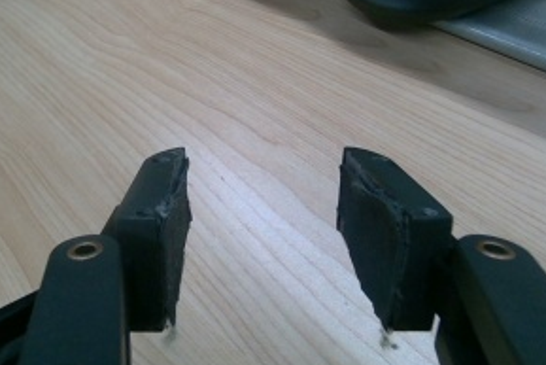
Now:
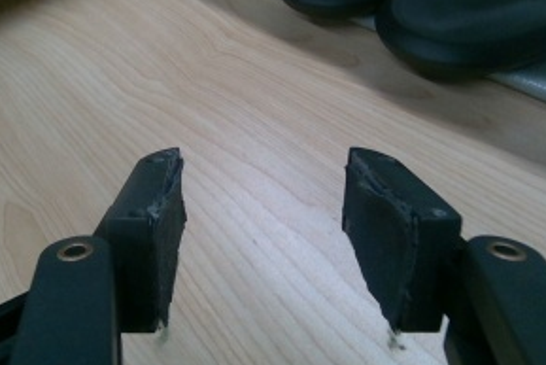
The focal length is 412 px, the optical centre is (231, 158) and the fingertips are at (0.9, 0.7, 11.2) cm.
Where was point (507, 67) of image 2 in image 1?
[453, 13]
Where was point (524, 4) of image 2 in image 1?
out of view
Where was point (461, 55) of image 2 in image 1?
[415, 2]
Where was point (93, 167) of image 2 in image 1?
[62, 118]
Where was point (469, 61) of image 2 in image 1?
[422, 7]
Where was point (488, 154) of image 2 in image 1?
[436, 94]
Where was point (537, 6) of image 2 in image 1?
out of view
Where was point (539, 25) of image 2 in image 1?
out of view
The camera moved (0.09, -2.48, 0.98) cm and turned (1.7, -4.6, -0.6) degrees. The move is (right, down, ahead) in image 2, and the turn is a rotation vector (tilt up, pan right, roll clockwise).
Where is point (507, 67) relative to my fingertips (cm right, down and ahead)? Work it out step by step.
In image 1: (453, 13)
Lens distortion: small
Corrected for the turn = (453, 13) rotated by (-1.7, 4.6, 0.6) degrees = (497, 23)
Shift in y = 23 − 67 = -44 px
Pixels from centre = 23 − 158 = -135 px
Depth = (focal length × move down − pixels from centre × move ahead) / shift = (412 × (-2.48) − (-135) × 0.98) / (-44) = (-1021.76 − (-132.3)) / (-44) = -889.46 / (-44) = 20.2 cm
Right of the camera ≈ 13.7 cm
Down from the camera ≈ -4.5 cm
Offset = (right, down, depth) − fingertips = (13.7, -4.5, 20.2) − (0.9, 0.7, 11.2) = (12.8, -5.2, 9.0) cm
Between the fingers? no
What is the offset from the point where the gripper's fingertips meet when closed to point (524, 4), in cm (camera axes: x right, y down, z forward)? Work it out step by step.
In image 1: out of view, so can't triangulate
Estimated depth ≈ 20.3 cm
Right of the camera ≈ 14.6 cm
Down from the camera ≈ -7.7 cm
Offset = (right, down, depth) − fingertips = (14.6, -7.7, 20.3) − (0.9, 0.7, 11.2) = (13.7, -8.4, 9.1) cm
Between the fingers? no
